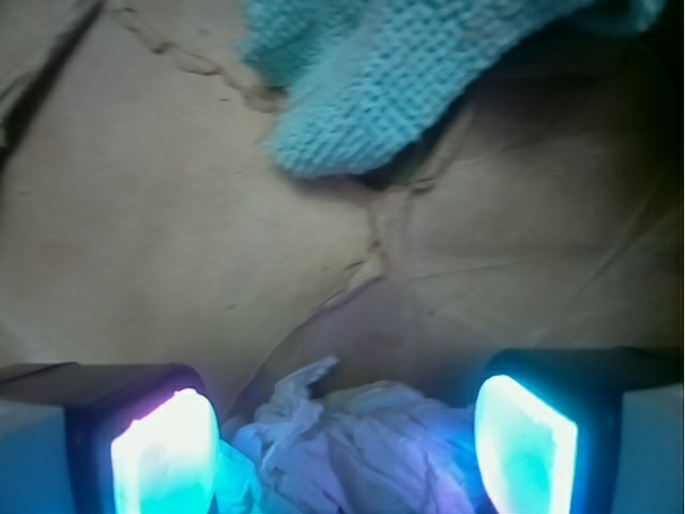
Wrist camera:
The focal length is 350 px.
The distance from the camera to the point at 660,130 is 7.5 centimetres.
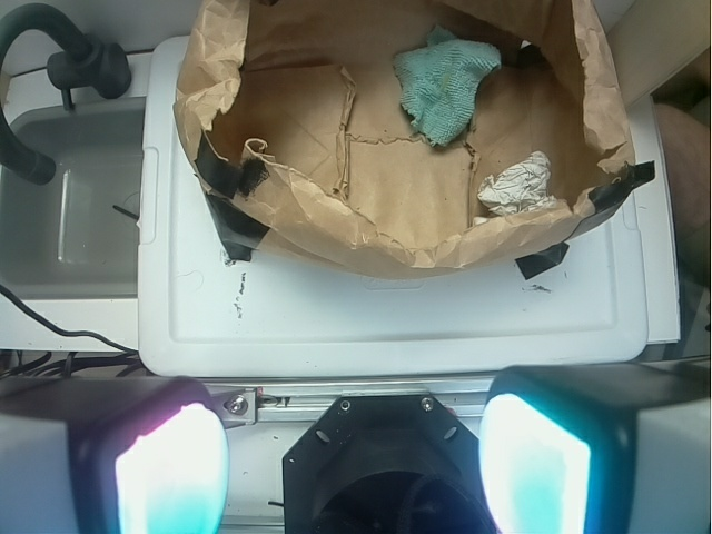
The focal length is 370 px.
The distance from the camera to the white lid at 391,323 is 28.6 centimetres.
